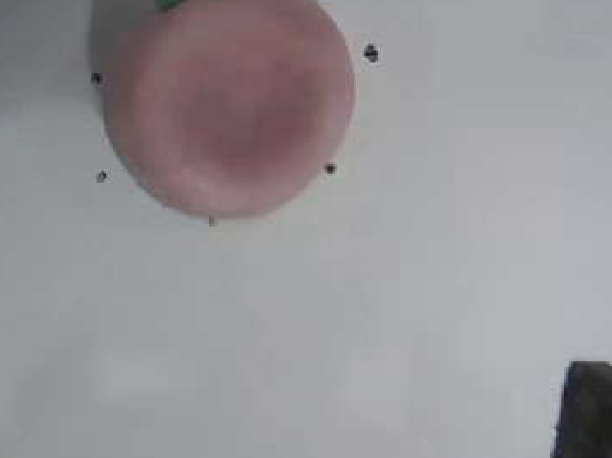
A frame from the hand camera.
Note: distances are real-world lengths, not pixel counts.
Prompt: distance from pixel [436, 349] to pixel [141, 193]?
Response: They're about 9.8cm apart.

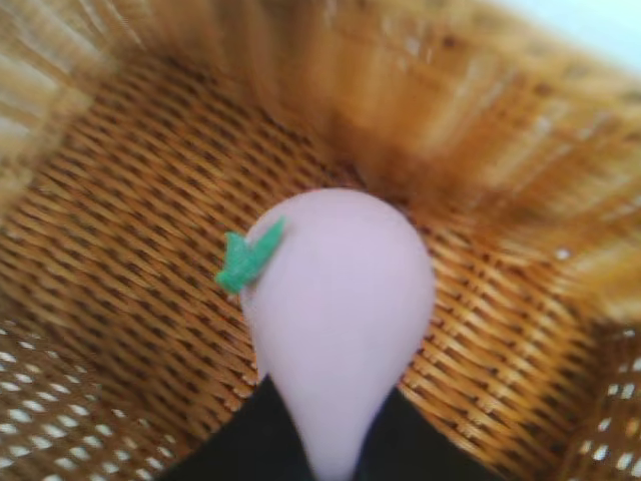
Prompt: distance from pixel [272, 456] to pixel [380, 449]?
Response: They're about 1.5cm apart.

